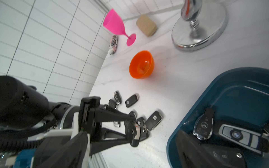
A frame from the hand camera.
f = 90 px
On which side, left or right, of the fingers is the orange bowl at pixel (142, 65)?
right

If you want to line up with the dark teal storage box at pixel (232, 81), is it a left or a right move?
right

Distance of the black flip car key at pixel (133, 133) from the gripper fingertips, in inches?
2.9

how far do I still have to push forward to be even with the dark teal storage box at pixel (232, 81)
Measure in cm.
12.9

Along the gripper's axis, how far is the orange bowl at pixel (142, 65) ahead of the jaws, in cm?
34.2

